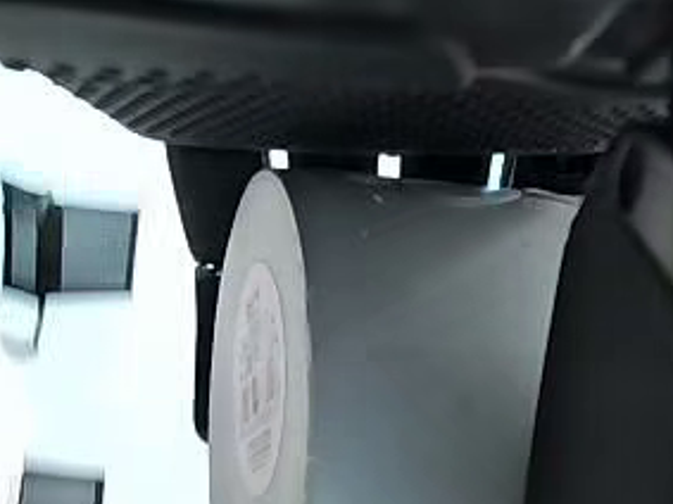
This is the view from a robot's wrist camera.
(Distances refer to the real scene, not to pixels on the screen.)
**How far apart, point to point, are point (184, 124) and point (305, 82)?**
0.028 metres

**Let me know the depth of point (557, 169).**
0.110 metres

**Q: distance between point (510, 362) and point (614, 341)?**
0.021 metres

